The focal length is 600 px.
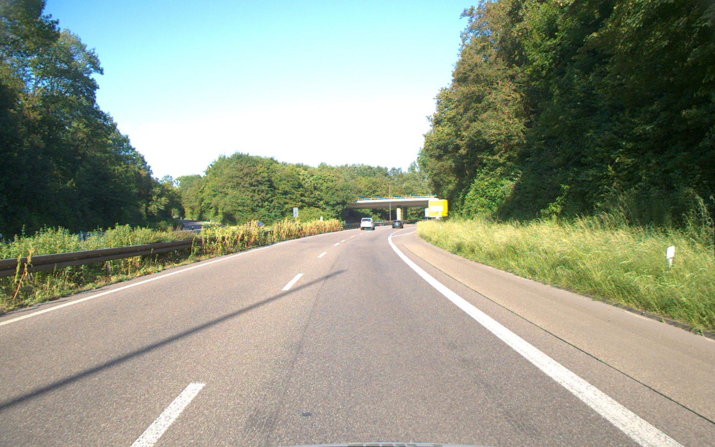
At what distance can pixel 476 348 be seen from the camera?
738 centimetres

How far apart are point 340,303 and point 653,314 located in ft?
18.0

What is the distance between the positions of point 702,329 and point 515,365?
12.6ft

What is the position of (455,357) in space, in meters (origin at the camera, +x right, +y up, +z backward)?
(1.07, -1.51, -6.94)

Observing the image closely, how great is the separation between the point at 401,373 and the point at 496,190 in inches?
1391

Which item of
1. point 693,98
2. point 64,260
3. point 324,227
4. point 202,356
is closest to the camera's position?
point 202,356

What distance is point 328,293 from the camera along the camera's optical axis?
12880mm

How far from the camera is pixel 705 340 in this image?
801 cm

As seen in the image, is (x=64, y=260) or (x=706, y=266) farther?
(x=64, y=260)

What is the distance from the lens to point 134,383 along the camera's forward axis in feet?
18.8

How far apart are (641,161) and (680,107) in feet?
7.79

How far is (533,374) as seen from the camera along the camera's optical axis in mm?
6118

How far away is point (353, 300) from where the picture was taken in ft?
38.4

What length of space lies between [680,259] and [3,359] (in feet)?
35.4

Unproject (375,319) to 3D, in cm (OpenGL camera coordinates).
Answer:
(19, -149, -946)

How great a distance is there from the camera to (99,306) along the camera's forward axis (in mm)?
10663

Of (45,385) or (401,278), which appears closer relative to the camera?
(45,385)

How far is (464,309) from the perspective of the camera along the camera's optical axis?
10667 millimetres

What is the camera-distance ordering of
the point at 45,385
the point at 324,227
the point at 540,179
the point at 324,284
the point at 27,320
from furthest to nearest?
1. the point at 324,227
2. the point at 540,179
3. the point at 324,284
4. the point at 27,320
5. the point at 45,385

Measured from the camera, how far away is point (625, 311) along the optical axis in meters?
10.5

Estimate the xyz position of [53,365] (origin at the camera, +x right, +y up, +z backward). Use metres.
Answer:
(-3.28, -1.47, -6.36)

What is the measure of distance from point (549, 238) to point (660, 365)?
9.07 m
